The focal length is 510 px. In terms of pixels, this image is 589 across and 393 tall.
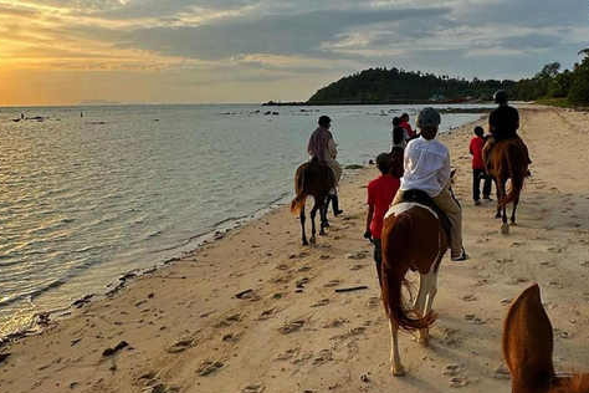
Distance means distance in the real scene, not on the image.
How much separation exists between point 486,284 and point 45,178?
20689mm

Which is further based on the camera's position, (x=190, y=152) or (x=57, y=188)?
(x=190, y=152)

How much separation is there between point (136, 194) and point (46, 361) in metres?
12.4

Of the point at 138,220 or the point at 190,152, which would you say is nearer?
the point at 138,220

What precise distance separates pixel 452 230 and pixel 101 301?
5.58 metres

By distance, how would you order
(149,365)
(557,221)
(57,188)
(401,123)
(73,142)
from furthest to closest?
(73,142) > (57,188) > (401,123) > (557,221) > (149,365)

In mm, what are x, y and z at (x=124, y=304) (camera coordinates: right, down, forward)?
(-2625, 1671, 7905)

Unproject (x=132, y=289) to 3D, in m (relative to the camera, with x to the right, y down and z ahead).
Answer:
(-2.74, 1.57, 8.65)

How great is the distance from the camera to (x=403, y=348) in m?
5.16

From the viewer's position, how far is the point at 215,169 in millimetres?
25080

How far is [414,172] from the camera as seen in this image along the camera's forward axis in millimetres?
5359

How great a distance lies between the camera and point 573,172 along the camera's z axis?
14.1 meters

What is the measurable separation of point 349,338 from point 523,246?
12.9 ft

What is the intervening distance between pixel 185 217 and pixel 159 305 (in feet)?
23.4

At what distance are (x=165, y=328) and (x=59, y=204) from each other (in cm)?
1111

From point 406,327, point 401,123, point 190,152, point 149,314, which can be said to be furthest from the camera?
point 190,152

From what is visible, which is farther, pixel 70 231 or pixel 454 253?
pixel 70 231

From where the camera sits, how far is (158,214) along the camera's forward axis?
15.0 meters

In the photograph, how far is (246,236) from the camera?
11929mm

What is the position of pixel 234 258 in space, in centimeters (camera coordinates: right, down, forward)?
(-120, 124, 1019)

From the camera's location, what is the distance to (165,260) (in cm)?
1043

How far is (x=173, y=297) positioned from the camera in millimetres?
8067

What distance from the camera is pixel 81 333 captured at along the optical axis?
6859mm
